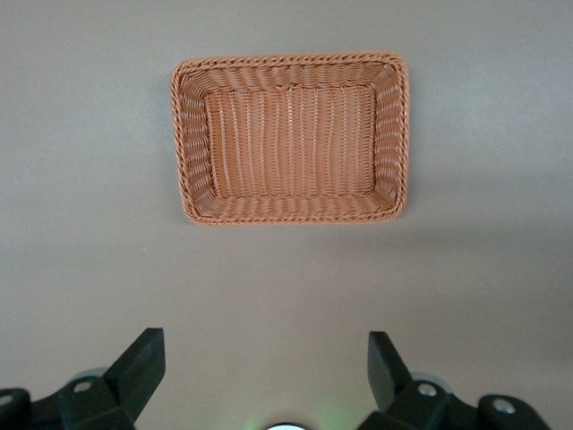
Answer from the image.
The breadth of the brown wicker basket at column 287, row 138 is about two hundred forty-two millimetres.
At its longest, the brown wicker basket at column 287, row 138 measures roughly three hundred forty-three millimetres.
